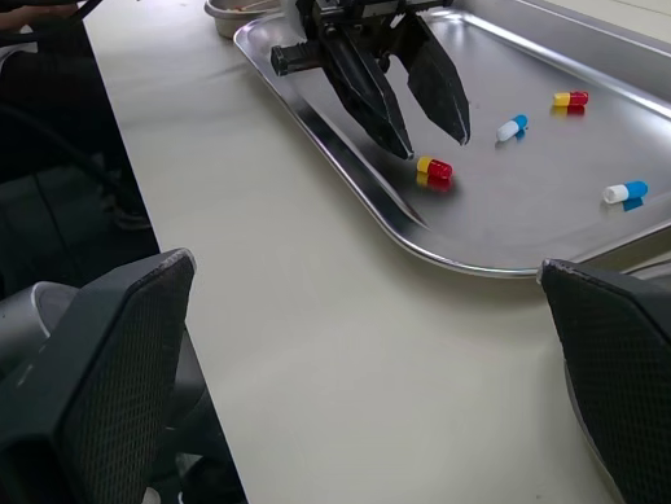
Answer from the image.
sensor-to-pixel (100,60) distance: 41cm
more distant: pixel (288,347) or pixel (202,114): pixel (202,114)
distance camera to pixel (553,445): 15cm
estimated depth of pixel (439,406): 16cm
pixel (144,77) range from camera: 38cm
